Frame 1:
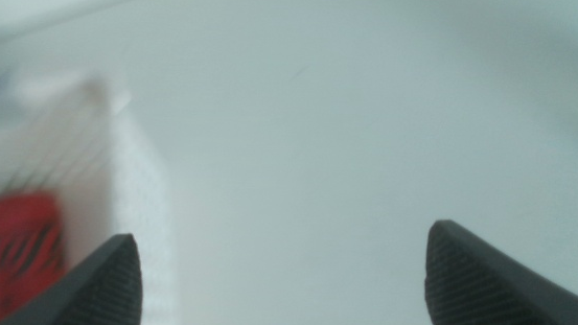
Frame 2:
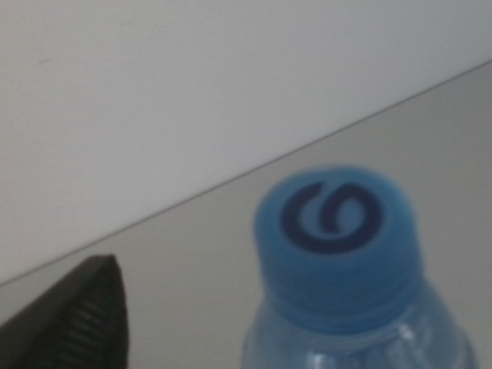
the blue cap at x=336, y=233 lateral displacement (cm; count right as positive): +0.9
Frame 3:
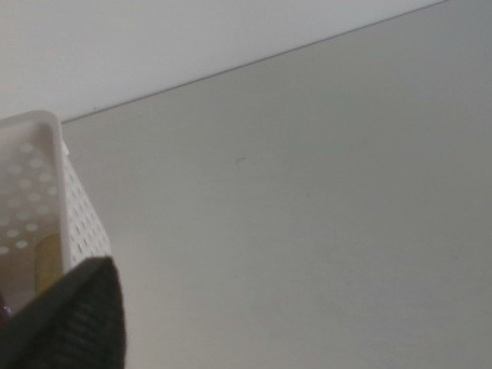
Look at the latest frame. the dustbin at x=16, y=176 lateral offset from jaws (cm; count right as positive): -22.2
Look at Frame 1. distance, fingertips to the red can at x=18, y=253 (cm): 29.2
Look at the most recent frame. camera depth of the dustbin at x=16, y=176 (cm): 49.7
